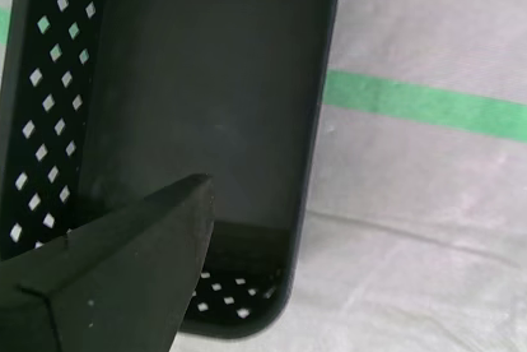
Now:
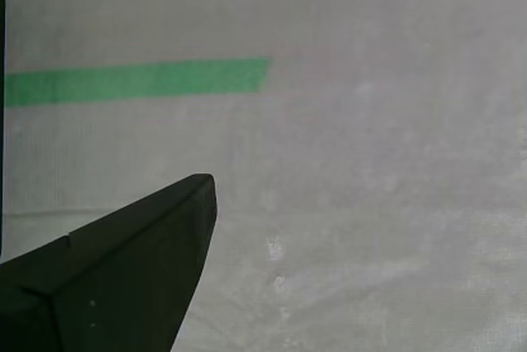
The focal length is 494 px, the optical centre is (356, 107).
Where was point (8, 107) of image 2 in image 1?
[325, 104]
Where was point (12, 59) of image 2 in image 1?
[337, 54]
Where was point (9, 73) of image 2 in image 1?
[332, 68]
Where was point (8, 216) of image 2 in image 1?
[310, 213]
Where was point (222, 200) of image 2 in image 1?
[521, 252]
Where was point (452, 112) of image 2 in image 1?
out of view
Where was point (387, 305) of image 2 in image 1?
out of view
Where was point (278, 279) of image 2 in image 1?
out of view
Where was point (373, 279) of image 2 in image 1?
out of view
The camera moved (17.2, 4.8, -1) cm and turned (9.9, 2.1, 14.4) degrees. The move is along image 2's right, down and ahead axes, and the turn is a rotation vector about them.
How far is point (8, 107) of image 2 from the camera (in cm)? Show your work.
In image 1: (325, 104)
Lens distortion: too large to triangulate
Depth ≈ 26.8 cm
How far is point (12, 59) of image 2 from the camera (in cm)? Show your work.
In image 1: (337, 54)
Lens distortion: too large to triangulate
Depth ≈ 27.2 cm
